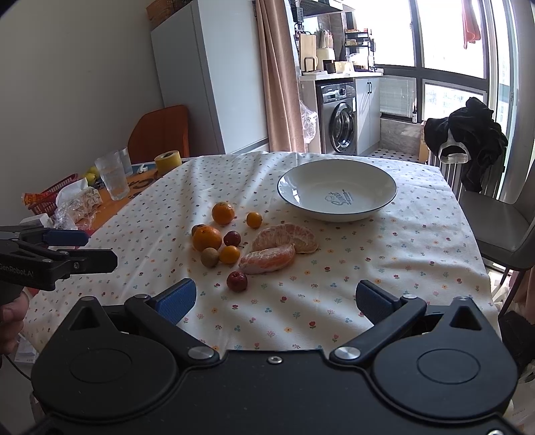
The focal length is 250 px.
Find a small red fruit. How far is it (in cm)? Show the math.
Position in the image: (236, 280)
Opposite edges: (237, 270), (237, 292)
Size in the image = 292 − 270 = 22 px
Physical size ≈ 2.6 cm
Depth = focal length × physical size / size in the image = 250 × 2.6 / 22 = 29.5 cm
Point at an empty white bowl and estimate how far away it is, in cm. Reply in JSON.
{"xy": [337, 194], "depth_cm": 44.4}
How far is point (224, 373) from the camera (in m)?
0.049
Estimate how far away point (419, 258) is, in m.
0.289
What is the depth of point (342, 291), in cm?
27.2
